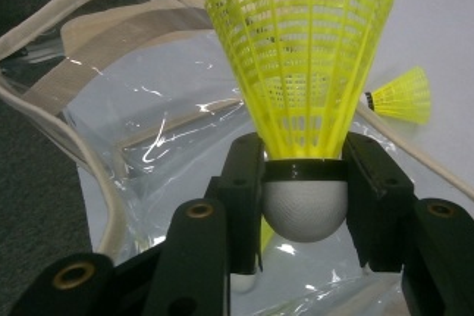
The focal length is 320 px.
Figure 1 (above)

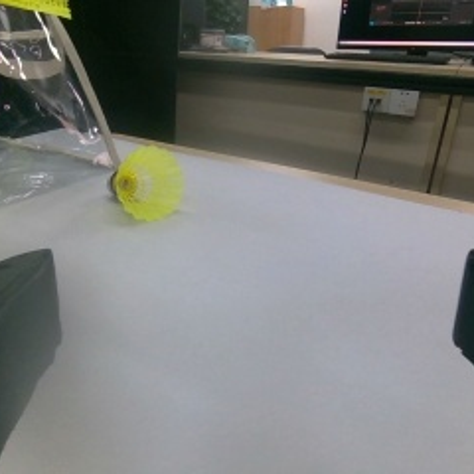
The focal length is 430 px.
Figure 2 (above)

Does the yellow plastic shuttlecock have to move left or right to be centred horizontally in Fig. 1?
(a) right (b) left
(b) left
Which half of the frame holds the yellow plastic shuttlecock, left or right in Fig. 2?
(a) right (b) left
(b) left
